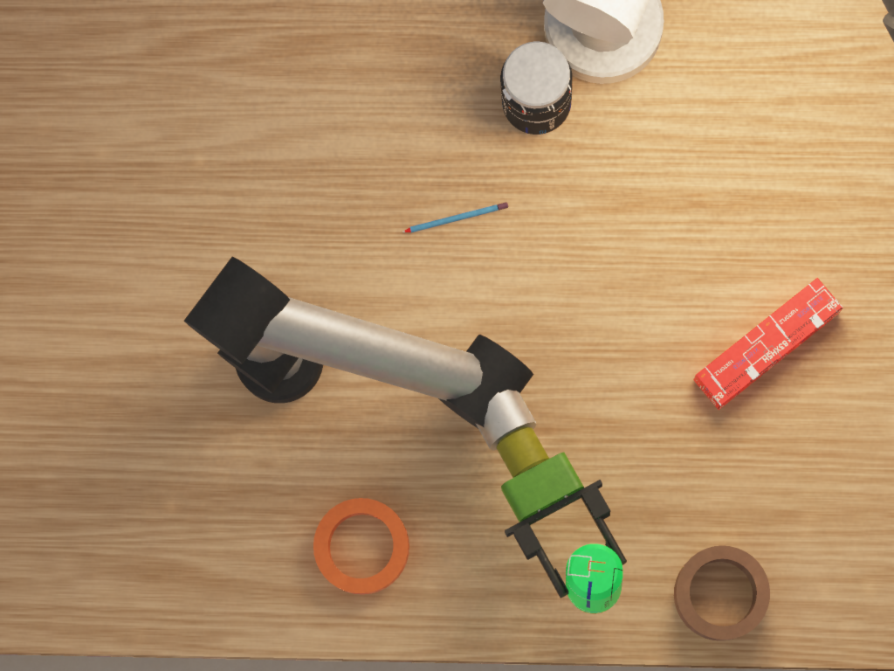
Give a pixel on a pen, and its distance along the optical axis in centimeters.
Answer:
[457,217], 254.6 centimeters

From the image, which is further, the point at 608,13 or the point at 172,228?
the point at 172,228

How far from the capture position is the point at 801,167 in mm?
2544

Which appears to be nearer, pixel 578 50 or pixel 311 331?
pixel 311 331

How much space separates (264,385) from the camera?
2379 mm

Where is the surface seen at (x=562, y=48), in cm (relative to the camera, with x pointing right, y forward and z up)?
(13.8, 254.7, 34.3)

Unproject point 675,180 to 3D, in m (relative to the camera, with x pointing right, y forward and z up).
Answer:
(0.273, 2.549, 0.186)

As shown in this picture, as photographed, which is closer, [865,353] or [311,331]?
[311,331]

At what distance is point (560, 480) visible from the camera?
7.795ft

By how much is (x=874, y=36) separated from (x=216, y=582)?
3.353ft

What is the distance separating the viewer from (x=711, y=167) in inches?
100.37

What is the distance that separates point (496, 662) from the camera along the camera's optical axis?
8.075 ft

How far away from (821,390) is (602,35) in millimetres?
489

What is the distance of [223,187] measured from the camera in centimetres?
257.3

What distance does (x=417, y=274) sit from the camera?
2.543 meters

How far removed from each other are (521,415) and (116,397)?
49.7 cm

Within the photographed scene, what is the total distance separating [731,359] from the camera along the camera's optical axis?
2469mm

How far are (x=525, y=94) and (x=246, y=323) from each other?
1.505ft

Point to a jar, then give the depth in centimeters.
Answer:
(594, 578), 230.7 centimeters
